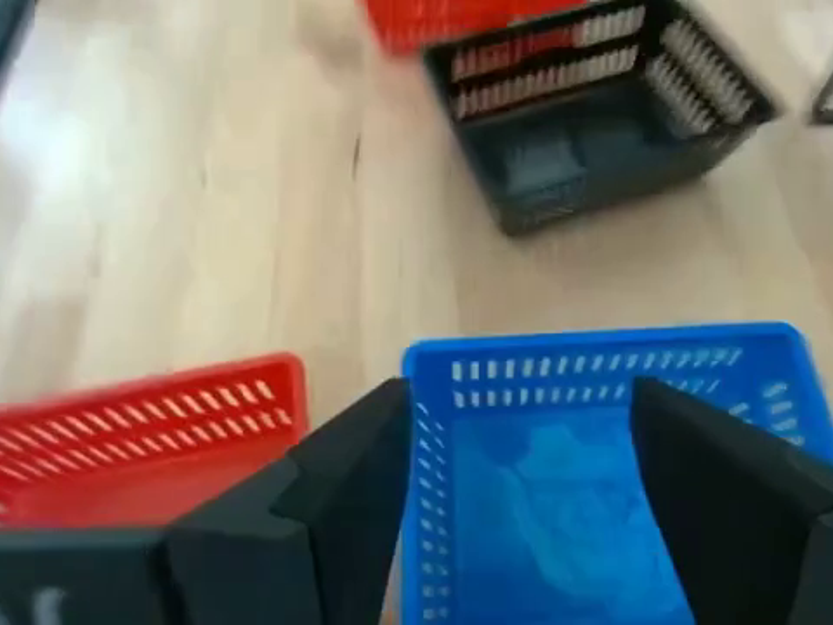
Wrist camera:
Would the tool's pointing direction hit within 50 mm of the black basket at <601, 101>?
No
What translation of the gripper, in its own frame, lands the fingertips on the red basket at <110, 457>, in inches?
Left by 6.6 in, down by 3.4 in and forward by 4.2 in
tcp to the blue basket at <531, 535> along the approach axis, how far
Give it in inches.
About 3.6 in
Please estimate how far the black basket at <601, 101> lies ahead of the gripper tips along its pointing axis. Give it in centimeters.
About 26.3 cm
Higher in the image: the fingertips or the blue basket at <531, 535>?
The fingertips
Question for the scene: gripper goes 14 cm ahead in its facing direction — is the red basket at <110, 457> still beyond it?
No
